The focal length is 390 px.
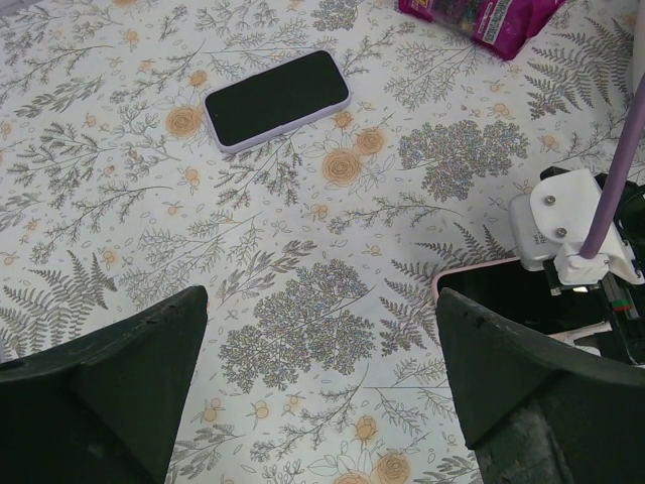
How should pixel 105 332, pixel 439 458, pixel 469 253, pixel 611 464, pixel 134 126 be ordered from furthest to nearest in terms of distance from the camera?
pixel 134 126
pixel 469 253
pixel 439 458
pixel 105 332
pixel 611 464

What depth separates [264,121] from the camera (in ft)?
1.35

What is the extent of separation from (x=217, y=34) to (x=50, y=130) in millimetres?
218

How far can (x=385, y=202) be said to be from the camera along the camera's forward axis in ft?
1.29

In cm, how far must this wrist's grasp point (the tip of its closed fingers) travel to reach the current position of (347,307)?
22.4

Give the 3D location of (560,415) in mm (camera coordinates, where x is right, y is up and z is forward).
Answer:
(43, -31, 71)

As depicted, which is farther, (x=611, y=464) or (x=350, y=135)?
(x=350, y=135)

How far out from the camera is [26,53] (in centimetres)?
46.7

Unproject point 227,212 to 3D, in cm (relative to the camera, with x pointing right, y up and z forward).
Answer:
(-9.8, 3.4, 40.0)

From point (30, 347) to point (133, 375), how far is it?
1.246 ft

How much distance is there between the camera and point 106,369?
0.08 meters

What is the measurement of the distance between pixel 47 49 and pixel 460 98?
1.591 ft

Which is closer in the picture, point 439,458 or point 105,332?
point 105,332

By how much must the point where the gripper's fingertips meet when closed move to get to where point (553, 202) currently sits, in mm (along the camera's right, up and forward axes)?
(127, 43, 63)

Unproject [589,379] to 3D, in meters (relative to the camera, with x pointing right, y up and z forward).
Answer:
(0.045, -0.023, 0.066)

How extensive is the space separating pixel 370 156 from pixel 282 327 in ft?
0.63

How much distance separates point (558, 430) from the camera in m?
0.07

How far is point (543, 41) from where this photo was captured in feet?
1.40

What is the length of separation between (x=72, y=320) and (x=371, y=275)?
0.30 meters

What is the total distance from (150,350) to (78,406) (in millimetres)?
29

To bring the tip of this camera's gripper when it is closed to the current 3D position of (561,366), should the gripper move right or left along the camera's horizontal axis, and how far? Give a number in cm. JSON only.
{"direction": "right", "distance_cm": 4.8}

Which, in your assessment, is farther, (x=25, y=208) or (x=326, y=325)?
(x=25, y=208)

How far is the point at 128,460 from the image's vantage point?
0.297ft

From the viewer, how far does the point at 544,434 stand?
76mm

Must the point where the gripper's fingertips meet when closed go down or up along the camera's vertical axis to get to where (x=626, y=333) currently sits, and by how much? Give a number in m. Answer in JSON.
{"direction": "down", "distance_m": 0.031}

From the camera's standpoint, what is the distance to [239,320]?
0.37 metres

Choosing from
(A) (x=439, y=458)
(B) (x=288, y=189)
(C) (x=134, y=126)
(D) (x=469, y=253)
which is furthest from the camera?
(C) (x=134, y=126)
